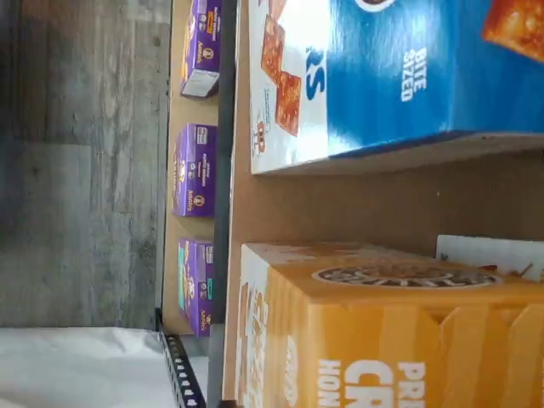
**From the camera, how far is the spot at column 263, row 250? (Unit: mm) Number only.**
272

**Find the depth of the spot at column 99, row 90. (Unit: mm) Number only.**
984

**Find which of the spot at column 435, row 150 and the spot at column 116, row 94 lies farther from the camera.**
spot at column 116, row 94

**Taking depth into account, what's the distance between the spot at column 435, row 150 and the spot at column 99, row 90? (Unit: mm) Number only.**
931

**Measure the straight-line distance from the spot at column 408, row 180 to the spot at column 263, row 250. (Unit: mm) Number only.**
135

**I want to know how far the spot at column 408, row 180 is from the camera. (Unit: mm) Number only.**
355

**what is distance of the spot at column 230, row 33 to the camera
(Unit: mm) Number only.**
363

**The spot at column 116, row 94 to the spot at column 82, row 211, how far? (Unit: mm) Number only.**
232

